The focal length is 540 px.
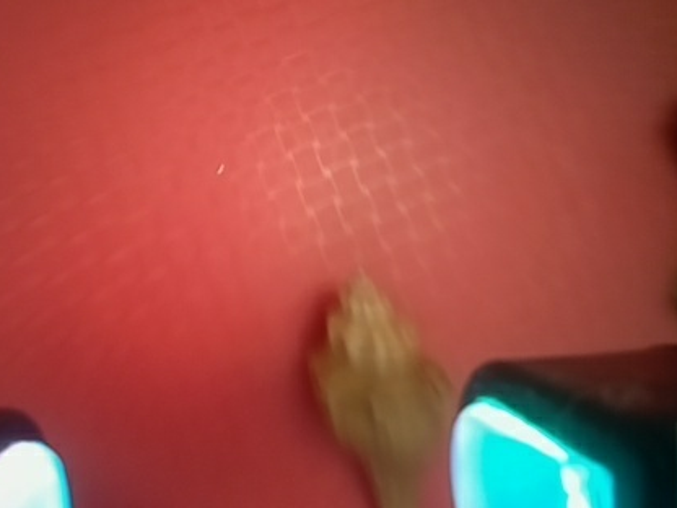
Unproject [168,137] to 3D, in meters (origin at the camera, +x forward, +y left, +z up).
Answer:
(0.144, 0.047, 0.032)

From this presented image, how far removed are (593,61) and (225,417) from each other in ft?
0.50

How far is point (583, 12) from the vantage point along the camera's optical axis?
0.17 m

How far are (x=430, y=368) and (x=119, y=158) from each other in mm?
102

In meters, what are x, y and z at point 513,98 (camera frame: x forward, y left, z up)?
(0.165, -0.052, 0.046)

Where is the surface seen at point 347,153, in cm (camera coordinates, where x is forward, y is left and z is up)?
(15.5, -0.3, 2.9)

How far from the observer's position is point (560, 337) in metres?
0.17

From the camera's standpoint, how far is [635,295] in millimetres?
172

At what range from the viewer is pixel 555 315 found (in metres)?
0.17

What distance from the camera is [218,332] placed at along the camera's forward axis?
0.15 m

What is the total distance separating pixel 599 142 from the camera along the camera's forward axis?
17.1 centimetres

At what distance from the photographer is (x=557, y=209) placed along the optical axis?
0.548ft

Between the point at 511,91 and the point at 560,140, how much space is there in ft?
0.07

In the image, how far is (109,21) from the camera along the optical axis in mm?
141

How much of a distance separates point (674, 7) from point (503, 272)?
0.349 ft

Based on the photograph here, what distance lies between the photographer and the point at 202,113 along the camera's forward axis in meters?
0.15

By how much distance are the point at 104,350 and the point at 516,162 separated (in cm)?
13.0

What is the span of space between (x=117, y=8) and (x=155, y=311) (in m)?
0.09
